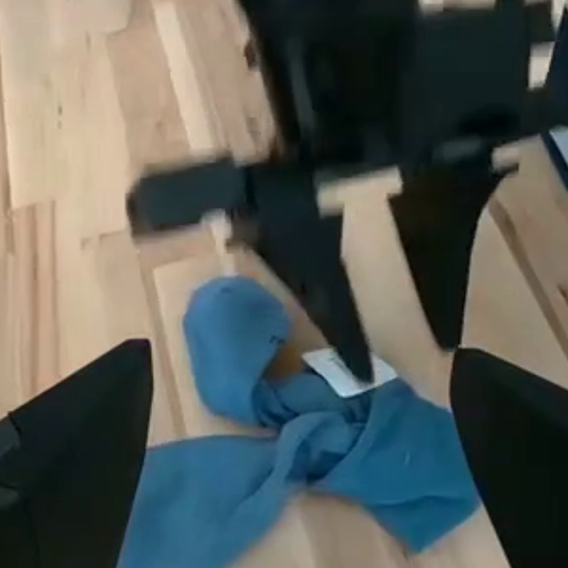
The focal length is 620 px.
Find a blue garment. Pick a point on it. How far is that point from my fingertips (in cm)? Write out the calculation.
Where the fingertips would meet: at (307, 369), depth ≈ 10.9 cm
Blue garment: at (366, 447), depth ≈ 29.5 cm
Forward = object depth − fingertip depth = 29.5 − 10.9 = 18.6 cm
Right of the fingertips ≈ 4.6 cm
Down from the fingertips ≈ 6.9 cm
Total distance = √(forward² + right² + down²) = √(18.6² + 4.6² + 6.9²) = 20.4 cm
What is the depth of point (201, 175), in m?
0.205
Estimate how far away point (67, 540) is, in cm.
6.8
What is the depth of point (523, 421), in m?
0.084
